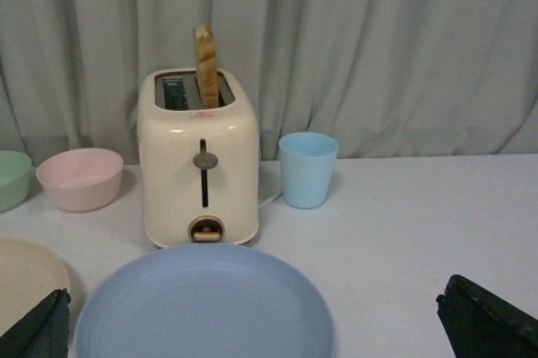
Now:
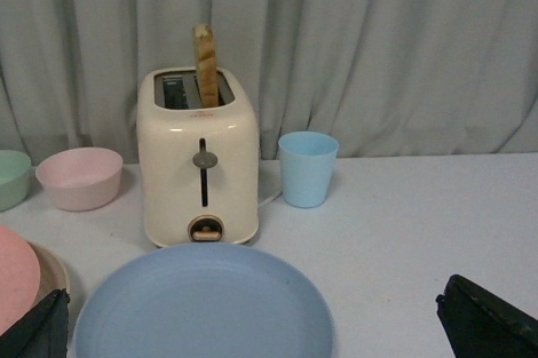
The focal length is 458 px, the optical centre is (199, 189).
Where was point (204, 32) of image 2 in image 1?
[204, 33]
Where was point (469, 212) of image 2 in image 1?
[469, 212]
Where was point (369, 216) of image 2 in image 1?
[369, 217]
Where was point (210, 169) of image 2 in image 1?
[210, 170]
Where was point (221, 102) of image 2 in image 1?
[221, 103]
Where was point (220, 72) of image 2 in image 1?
[220, 73]
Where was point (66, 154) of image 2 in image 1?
[67, 155]
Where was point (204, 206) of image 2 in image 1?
[204, 207]
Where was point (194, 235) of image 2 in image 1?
[194, 235]
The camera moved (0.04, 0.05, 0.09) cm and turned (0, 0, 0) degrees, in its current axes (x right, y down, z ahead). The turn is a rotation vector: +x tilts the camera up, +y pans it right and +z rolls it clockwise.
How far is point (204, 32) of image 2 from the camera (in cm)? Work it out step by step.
In image 1: (204, 33)
Lens distortion: small
Without the rotation = (204, 33) rotated by (0, 0, 0) degrees = (204, 33)
Parallax in y = 33 - 32 = 1 px, too small to triangulate
Depth by eye ~ 48.9 cm
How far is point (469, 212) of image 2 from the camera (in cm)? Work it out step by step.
In image 1: (469, 212)
Lens distortion: small
Without the rotation = (469, 212) rotated by (0, 0, 0) degrees = (469, 212)
Parallax in x = 469 - 469 = 0 px, too small to triangulate
Depth by eye ~ 59.0 cm
